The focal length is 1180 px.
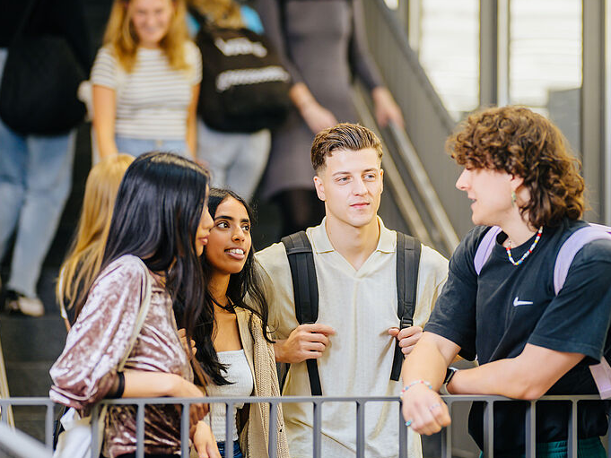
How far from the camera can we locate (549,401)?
3.05m

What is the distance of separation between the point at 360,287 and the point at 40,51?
10.5 ft

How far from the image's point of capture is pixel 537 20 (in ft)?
24.8

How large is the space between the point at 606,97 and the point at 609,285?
408cm

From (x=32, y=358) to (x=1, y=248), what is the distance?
692 mm

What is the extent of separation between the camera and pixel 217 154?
6315 mm

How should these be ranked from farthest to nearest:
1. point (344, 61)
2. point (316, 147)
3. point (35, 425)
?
point (344, 61)
point (35, 425)
point (316, 147)

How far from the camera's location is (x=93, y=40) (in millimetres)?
8834

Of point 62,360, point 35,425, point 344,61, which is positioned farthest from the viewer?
point 344,61

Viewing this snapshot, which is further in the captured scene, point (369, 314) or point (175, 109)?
point (175, 109)

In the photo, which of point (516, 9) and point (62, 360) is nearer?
point (62, 360)

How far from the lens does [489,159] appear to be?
2.97 meters

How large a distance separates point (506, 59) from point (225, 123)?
2713mm

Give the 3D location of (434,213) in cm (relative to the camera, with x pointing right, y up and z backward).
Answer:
(72, 8, -653)

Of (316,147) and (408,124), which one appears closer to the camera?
(316,147)

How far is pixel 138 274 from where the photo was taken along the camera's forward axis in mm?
2934

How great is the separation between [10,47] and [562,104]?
3.28 m

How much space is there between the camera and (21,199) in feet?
20.0

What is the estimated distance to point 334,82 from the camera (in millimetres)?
6566

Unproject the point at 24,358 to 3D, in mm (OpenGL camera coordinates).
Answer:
(-1349, -620, -5752)

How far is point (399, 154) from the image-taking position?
7.00 m

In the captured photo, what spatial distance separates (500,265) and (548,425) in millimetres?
435

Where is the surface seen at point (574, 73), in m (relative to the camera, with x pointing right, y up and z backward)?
(1.62, 0.93, -6.98)
